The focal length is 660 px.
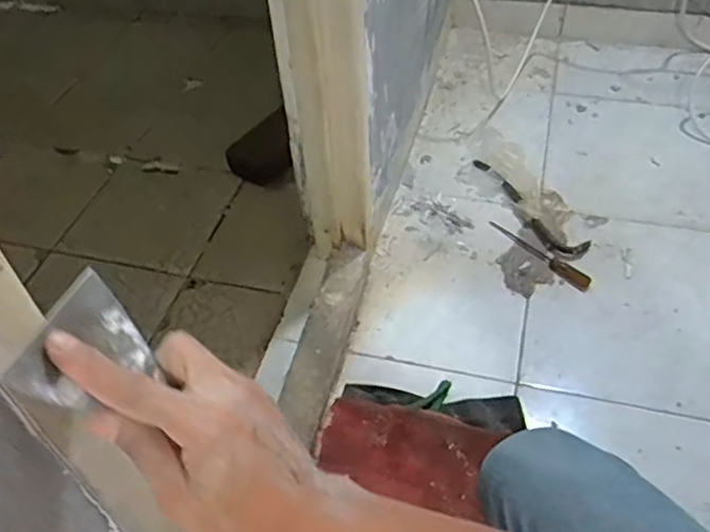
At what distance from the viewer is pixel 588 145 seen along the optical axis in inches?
54.49

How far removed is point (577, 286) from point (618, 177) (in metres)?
0.32

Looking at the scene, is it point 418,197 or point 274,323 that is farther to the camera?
point 418,197

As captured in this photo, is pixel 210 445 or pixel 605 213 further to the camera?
pixel 605 213

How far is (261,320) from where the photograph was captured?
1.17 m

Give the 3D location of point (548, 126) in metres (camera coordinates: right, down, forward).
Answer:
(0.423, -0.306, 1.439)

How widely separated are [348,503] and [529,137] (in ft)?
3.80

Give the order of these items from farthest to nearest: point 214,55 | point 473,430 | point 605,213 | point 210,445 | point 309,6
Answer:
point 214,55
point 605,213
point 473,430
point 309,6
point 210,445

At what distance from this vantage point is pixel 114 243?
4.609 ft

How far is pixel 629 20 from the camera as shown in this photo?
5.116 ft

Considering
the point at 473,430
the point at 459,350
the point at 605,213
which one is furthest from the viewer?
the point at 605,213

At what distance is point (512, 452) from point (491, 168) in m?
0.78

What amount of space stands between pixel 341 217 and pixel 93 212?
2.038ft

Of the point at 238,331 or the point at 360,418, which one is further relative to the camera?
the point at 238,331

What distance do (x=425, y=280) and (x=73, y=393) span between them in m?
0.88

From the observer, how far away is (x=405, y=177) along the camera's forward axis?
1383 mm

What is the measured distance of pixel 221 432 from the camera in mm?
323

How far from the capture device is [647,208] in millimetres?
1238

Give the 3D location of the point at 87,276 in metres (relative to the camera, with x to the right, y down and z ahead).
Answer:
(-0.144, 0.005, 0.354)

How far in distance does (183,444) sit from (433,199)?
1.03 meters

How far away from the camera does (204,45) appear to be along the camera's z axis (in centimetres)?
163.0

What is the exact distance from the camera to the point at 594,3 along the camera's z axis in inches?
61.60

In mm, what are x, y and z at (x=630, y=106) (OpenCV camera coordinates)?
(619, -357, 1478)
